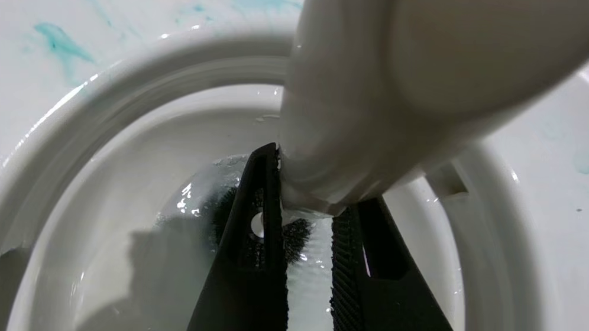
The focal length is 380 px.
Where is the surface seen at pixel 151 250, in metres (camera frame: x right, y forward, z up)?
(-0.108, 0.278, -0.064)

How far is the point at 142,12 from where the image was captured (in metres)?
0.172

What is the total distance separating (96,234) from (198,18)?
0.503 ft

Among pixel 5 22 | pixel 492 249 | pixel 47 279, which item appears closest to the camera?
pixel 5 22

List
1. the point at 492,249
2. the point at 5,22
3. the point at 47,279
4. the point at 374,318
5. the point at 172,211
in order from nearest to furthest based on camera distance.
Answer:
the point at 374,318, the point at 5,22, the point at 47,279, the point at 492,249, the point at 172,211

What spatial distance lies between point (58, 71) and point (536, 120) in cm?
24.9

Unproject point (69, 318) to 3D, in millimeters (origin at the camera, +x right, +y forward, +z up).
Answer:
(-139, 221, -95)

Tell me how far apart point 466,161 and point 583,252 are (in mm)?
80

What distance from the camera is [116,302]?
255mm

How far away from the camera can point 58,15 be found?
0.161m

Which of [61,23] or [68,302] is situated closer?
[61,23]

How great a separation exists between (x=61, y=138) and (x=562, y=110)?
269 millimetres

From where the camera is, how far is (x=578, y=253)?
222 millimetres

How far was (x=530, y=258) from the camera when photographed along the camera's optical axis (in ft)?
0.716

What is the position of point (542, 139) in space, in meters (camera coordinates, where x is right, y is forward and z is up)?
(0.140, 0.225, 0.015)

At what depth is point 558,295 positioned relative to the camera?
21.4cm

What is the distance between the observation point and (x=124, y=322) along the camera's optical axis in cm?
25.8

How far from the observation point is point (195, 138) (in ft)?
0.861

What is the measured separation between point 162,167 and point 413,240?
189mm

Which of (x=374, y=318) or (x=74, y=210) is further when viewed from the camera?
(x=74, y=210)

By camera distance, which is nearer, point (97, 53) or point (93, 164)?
point (97, 53)

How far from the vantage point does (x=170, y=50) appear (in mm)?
176

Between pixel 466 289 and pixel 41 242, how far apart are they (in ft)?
0.885
